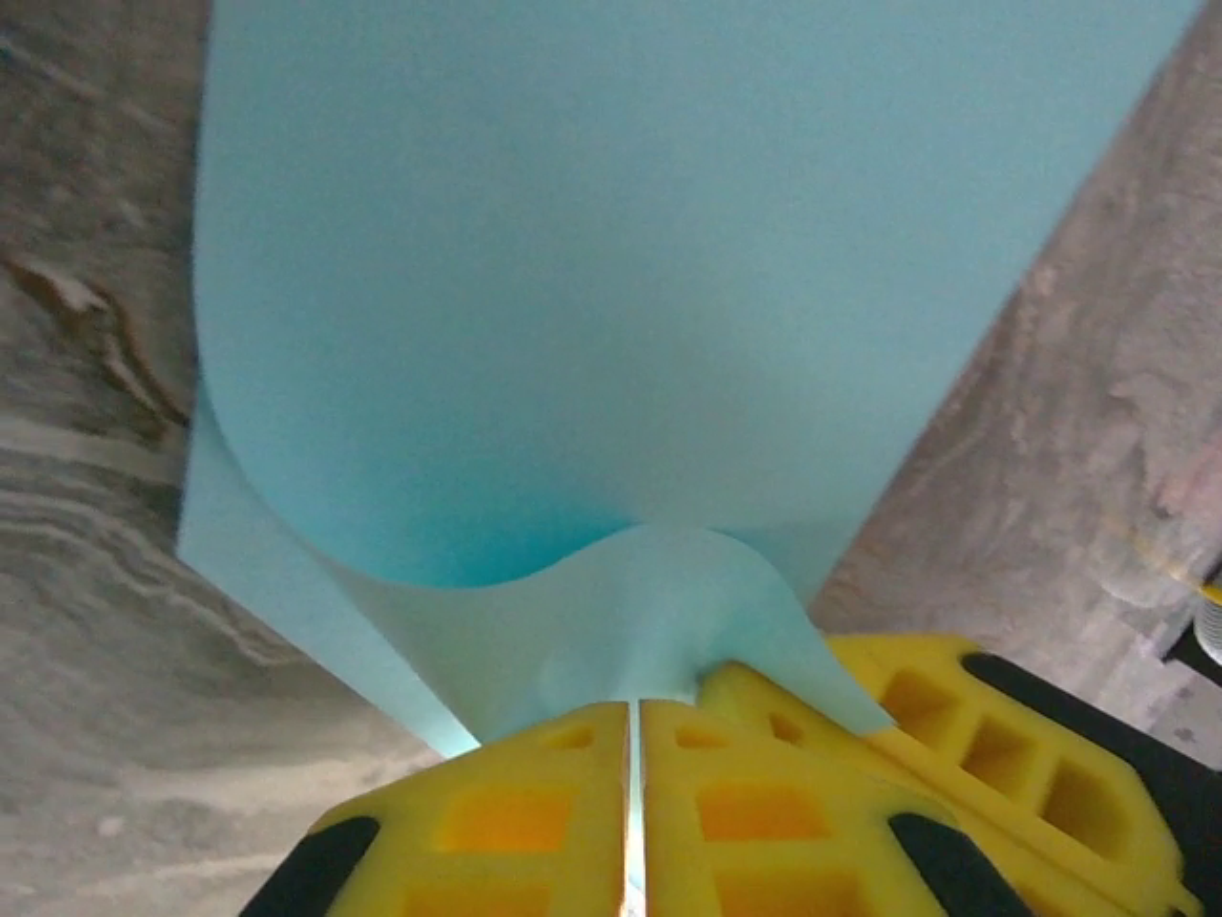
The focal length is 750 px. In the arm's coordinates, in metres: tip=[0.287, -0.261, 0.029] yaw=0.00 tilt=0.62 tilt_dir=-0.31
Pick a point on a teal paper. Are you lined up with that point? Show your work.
Teal paper: pixel (592, 300)
Where the gripper would land if it went straight down: (574, 667)
Offset right in the image ~ 0.004 m
Offset up in the image ~ 0.053 m
Image right, in the arm's axes = (cos(yaw), sin(yaw)) = (cos(0.00), sin(0.00)) = (1.000, 0.000)
Image up, in the arm's axes = (-sin(yaw), cos(yaw)) = (0.000, 1.000)
Move = offset right * image right + offset up * image up = 0.004 * (1.000, 0.000) + 0.053 * (0.000, 1.000) = (0.004, 0.053) m
New position = tip + move = (0.287, -0.261) + (0.004, 0.053) = (0.291, -0.208) m
Length of the move = sqrt(0.004**2 + 0.053**2) = 0.053 m
Lined up (within 0.02 m)? 0.053 >= 0.02, so no
